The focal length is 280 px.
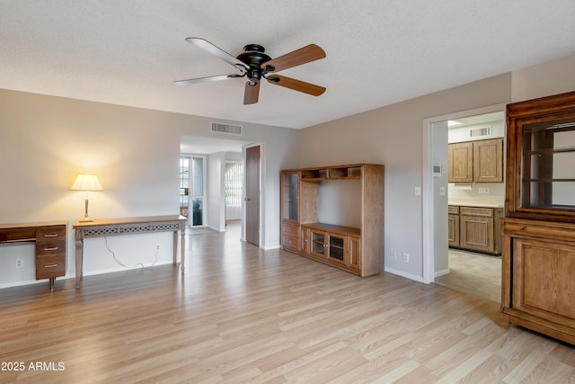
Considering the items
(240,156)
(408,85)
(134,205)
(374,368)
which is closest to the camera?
(374,368)

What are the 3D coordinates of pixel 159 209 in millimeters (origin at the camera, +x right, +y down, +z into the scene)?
(-2034, 285, 4527)

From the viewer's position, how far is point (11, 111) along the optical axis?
3.55m

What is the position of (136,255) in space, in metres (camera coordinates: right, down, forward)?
(-2.31, 0.97, 4.35)

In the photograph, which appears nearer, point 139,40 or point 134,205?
point 139,40

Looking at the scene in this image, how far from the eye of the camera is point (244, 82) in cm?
326

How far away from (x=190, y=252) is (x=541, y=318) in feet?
16.4

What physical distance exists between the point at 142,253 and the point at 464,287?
454 centimetres

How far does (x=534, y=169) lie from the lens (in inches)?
100

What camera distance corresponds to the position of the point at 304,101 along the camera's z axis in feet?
13.1

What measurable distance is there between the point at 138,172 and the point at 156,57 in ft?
7.38

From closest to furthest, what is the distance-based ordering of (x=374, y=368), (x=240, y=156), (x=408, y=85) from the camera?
(x=374, y=368) → (x=408, y=85) → (x=240, y=156)

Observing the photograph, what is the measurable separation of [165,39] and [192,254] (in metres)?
3.90

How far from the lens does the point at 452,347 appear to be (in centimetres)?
227

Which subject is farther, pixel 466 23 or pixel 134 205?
pixel 134 205

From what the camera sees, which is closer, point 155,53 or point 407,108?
point 155,53

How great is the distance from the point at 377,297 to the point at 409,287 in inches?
23.5

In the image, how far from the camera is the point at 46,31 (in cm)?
220

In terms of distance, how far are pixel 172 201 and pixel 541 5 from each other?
4.68 m

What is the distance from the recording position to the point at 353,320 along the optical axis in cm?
271

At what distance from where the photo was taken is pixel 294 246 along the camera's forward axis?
5.32 m

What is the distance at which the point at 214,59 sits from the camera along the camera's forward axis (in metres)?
2.62

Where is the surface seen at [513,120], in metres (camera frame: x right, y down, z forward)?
(1.99, -0.63, 2.51)
